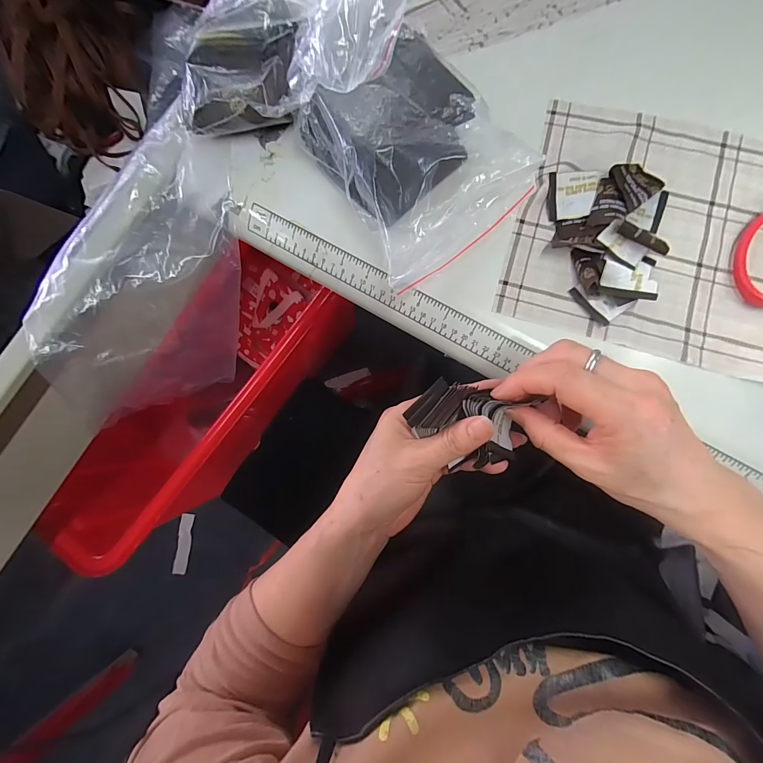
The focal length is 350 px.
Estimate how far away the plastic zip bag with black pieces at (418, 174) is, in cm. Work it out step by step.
Edge pixels: (316, 87), (443, 266)
Actual size ≈ 17.1 cm
Size in pixels = √((443 − 316)² + (266 − 87)²) = 219 px
Distance = focal length × actual size ÷ size in pixels = 350 × 17.1 ÷ 219 = 27.3 cm
